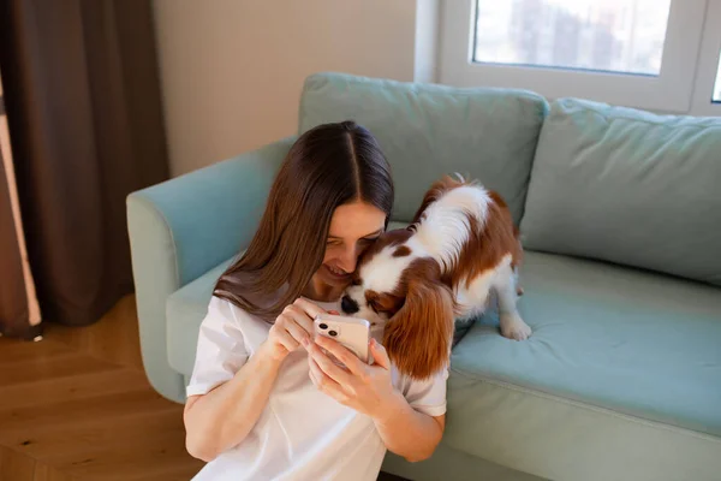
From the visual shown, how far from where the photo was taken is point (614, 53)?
2365mm

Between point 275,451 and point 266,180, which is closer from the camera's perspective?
point 275,451

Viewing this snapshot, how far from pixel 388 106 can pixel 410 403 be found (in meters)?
1.14

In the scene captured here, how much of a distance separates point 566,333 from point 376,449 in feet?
1.91

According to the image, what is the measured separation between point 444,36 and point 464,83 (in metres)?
0.18

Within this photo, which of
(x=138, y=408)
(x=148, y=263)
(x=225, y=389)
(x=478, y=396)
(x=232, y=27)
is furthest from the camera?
(x=232, y=27)

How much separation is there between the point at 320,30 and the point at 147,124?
2.70ft

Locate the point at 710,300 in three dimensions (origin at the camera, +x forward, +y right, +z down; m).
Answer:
(1.75, 0.86, 0.15)

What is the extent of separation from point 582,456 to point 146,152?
2130 mm

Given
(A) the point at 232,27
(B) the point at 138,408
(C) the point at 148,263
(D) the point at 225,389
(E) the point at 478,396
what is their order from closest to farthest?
(D) the point at 225,389 → (E) the point at 478,396 → (C) the point at 148,263 → (B) the point at 138,408 → (A) the point at 232,27

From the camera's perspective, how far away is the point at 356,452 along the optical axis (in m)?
1.18

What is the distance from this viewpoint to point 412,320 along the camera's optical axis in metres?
1.17

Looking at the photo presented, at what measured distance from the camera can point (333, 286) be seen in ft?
4.37

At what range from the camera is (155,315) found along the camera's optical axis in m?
1.88

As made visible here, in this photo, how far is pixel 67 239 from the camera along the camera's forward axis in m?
2.50

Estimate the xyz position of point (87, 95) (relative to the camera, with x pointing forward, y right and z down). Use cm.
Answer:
(243, -93, -50)

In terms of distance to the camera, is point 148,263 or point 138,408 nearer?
point 148,263

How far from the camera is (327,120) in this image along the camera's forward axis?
221cm

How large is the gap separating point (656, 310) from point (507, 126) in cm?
66

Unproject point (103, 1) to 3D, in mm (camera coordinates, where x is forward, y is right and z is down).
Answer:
(2451, -884, -822)

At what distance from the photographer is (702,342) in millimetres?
1546

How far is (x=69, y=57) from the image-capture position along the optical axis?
2363 mm

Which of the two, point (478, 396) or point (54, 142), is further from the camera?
point (54, 142)
